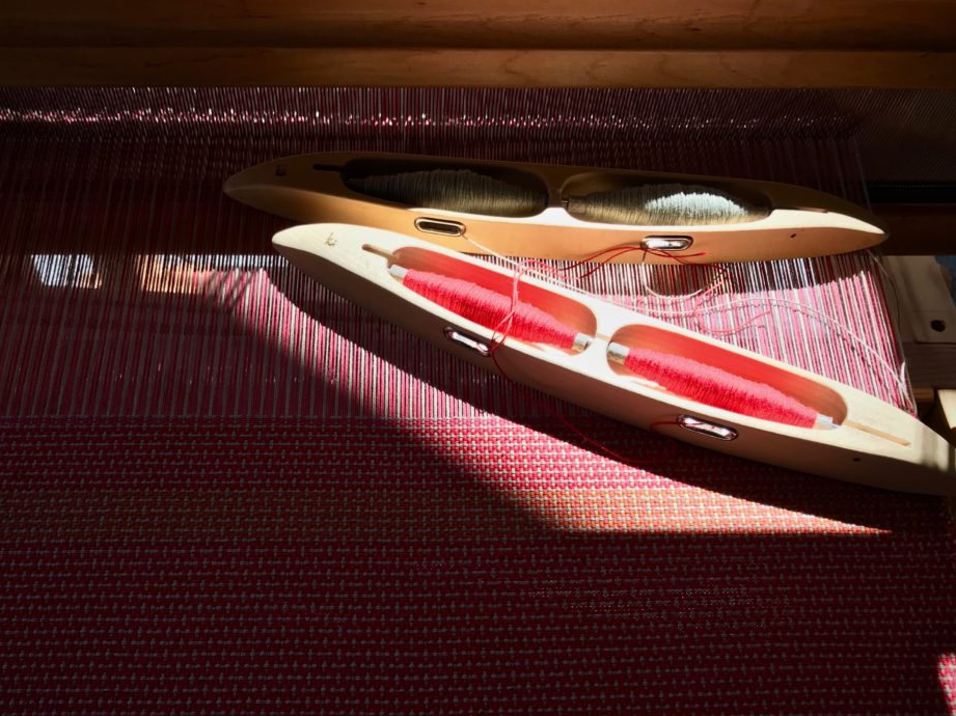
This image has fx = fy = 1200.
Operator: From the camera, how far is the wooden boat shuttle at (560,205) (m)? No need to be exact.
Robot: 0.71 metres
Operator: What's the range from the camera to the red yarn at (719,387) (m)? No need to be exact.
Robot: 0.65 metres
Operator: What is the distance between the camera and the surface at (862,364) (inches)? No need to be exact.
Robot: 28 inches
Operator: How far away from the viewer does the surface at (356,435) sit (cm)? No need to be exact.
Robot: 69 centimetres
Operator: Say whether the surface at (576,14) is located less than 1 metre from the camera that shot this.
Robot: yes
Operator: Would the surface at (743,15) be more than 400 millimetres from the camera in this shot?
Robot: yes
